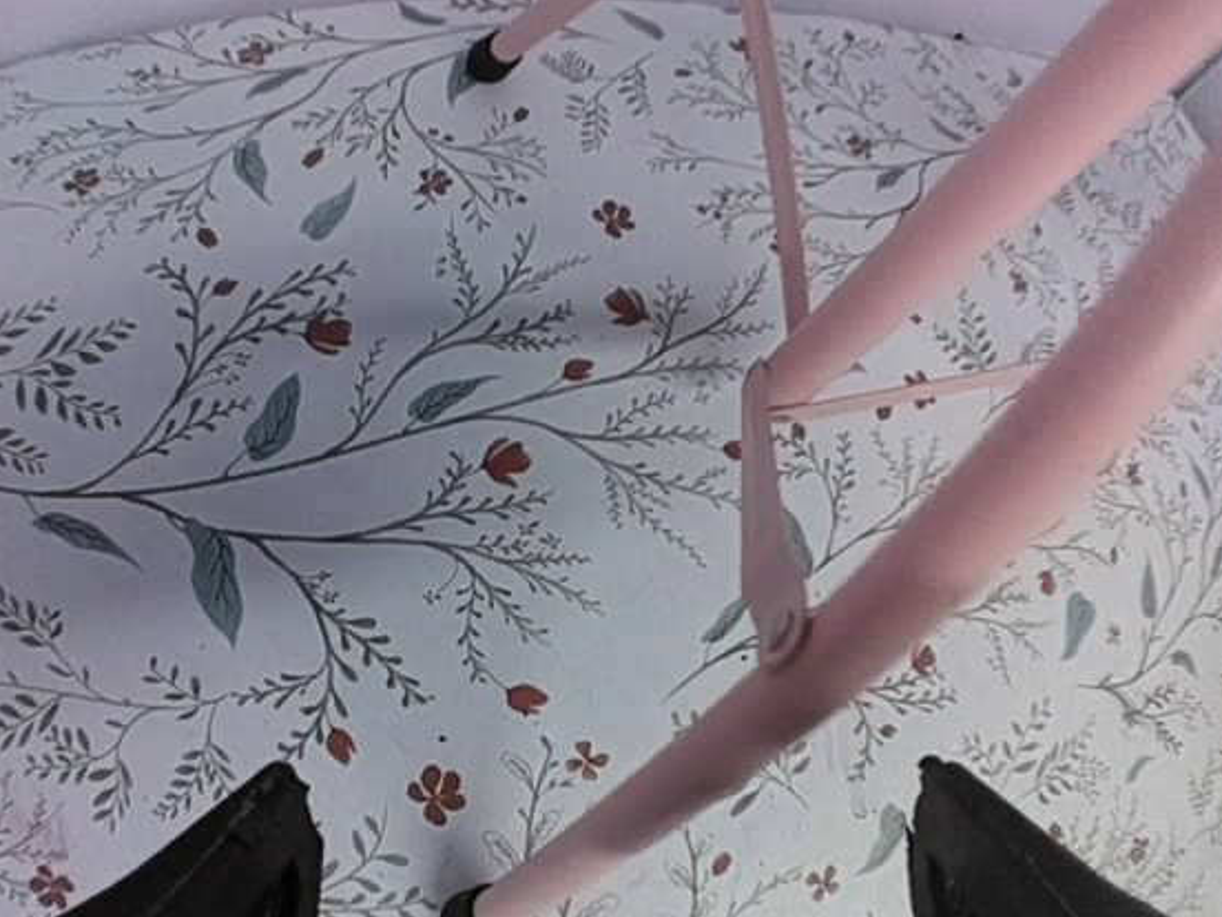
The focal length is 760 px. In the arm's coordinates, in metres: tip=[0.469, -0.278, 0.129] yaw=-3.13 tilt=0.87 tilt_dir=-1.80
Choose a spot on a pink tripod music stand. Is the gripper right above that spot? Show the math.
Pink tripod music stand: at (984, 519)
Spot straight below the gripper: (499, 766)
Gap right in the picture ≈ 0.031 m
Gap up in the picture ≈ 0.032 m
Picture right, in the arm's axes = (cos(yaw), sin(yaw)) = (cos(-3.13), sin(-3.13)) = (-1.000, -0.012)
Picture up, in the arm's axes = (-sin(yaw), cos(yaw)) = (0.012, -1.000)
Move = gap right × picture right + gap up × picture up = 0.031 × (-1.000, -0.012) + 0.032 × (0.012, -1.000) = (-0.031, -0.032) m
New position = tip + move = (0.469, -0.278) + (-0.031, -0.032) = (0.438, -0.310) m
Length of the move = √((-0.031)² + (-0.032)²) = 0.045 m
Lined up (within 0.02 m)? 0.045 ≥ 0.02, so no
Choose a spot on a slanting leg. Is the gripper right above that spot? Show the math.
Slanting leg: at (1172, 29)
Spot straight below the gripper: (499, 766)
Gap right in the picture ≈ 0.075 m
Gap up in the picture ≈ 0.105 m
Picture right, in the arm's axes = (cos(yaw), sin(yaw)) = (cos(-3.13), sin(-3.13)) = (-1.000, -0.012)
Picture up, in the arm's axes = (-sin(yaw), cos(yaw)) = (0.012, -1.000)
Move = gap right × picture right + gap up × picture up = 0.075 × (-1.000, -0.012) + 0.105 × (0.012, -1.000) = (-0.074, -0.106) m
New position = tip + move = (0.469, -0.278) + (-0.074, -0.106) = (0.395, -0.384) m
Length of the move = √((-0.074)² + (-0.106)²) = 0.129 m
Lined up (within 0.02 m)? 0.129 ≥ 0.02, so no
